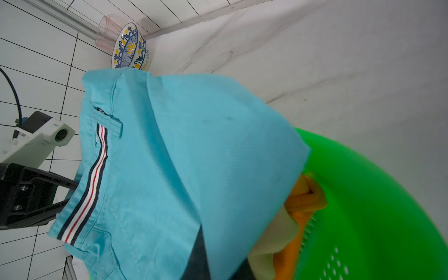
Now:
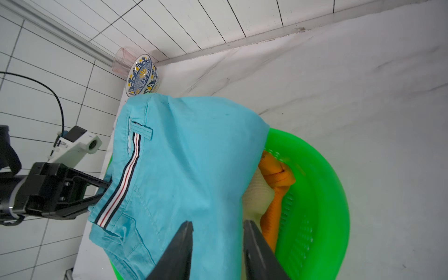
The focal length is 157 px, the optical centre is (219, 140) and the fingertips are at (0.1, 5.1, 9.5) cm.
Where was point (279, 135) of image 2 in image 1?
[310, 141]
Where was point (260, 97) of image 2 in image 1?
[273, 76]
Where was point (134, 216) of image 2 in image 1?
[109, 230]
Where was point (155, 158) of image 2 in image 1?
[129, 163]
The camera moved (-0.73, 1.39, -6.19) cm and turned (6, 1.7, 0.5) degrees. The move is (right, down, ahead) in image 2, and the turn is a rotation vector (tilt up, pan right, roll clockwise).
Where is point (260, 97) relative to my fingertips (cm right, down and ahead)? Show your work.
Same point in image 1: (273, 76)
Lens distortion: small
With the camera's turn undone = (273, 76) rotated by (-6, -1.7, -0.5) degrees = (266, 95)
Shift in x = 266 − 260 = 6 px, too small to triangulate
Depth ≈ 27.6 cm
Right of the camera ≈ 7.1 cm
Down from the camera ≈ -7.0 cm
From the fingertips = (right, down, depth) − fingertips = (7.1, -7.0, 27.6) − (0.1, 5.1, 9.5) = (7.0, -12.1, 18.1) cm
Between the fingers? no
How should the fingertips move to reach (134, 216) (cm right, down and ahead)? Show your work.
Same point in image 1: (109, 230)
Lens distortion: small
With the camera's turn undone = (109, 230) rotated by (-6, -1.7, -0.5) degrees = (95, 257)
Shift in y = 257 − 216 = 41 px
Pixels from centre = 257 − 140 = 117 px
Depth = (focal length × move down − pixels from centre × move ahead) / shift = (157 × 1.39 − 117 × (-6.19)) / 41 = (218.23 − (-724.23)) / 41 = 942.46 / 41 = 23.0 cm
Right of the camera ≈ -12.5 cm
Down from the camera ≈ 10.4 cm
From the fingertips = (right, down, depth) − fingertips = (-12.5, 10.4, 23.0) − (0.1, 5.1, 9.5) = (-12.6, 5.3, 13.5) cm
Between the fingers? no
